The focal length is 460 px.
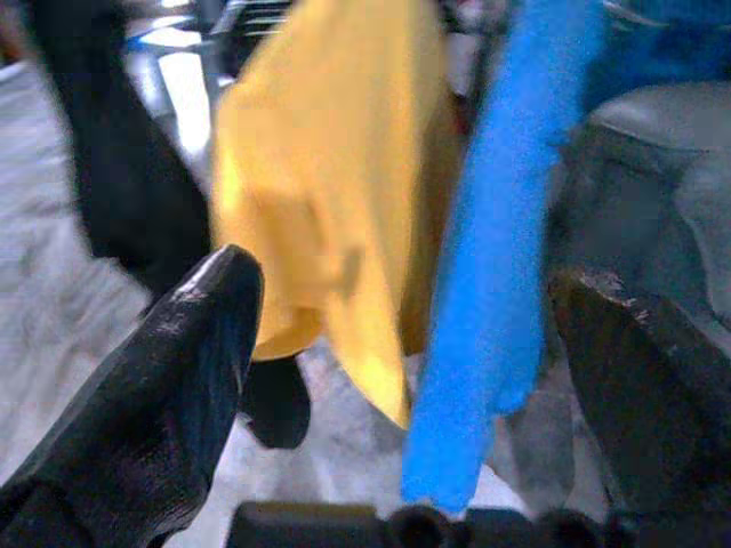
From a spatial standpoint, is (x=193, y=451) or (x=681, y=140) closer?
(x=193, y=451)

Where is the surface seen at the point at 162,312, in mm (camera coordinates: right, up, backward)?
(-32, -7, -71)

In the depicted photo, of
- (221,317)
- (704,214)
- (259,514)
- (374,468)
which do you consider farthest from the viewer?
(374,468)

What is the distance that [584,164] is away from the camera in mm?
661

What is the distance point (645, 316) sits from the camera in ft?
0.242

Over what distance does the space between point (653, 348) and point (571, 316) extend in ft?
0.078

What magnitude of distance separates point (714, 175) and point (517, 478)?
0.555 m

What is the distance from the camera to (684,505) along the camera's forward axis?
0.063 meters

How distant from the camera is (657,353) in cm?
6.8

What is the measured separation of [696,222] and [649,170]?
118 mm

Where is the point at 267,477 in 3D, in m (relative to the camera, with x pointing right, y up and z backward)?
(-0.170, -0.370, -0.791)

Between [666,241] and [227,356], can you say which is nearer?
[227,356]

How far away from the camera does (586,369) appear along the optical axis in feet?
0.288

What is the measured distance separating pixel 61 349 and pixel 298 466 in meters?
0.595

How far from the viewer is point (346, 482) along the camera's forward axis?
2.566ft

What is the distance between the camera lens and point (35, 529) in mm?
48

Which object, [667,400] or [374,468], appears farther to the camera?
[374,468]

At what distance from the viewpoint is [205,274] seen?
3.23 inches

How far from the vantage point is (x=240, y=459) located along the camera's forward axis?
81.4cm

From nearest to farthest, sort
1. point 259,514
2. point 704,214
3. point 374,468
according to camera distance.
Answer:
point 259,514 → point 704,214 → point 374,468

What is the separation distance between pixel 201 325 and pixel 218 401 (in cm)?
1.3

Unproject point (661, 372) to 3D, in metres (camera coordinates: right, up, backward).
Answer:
(0.044, -0.016, -0.067)

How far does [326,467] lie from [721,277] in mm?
650
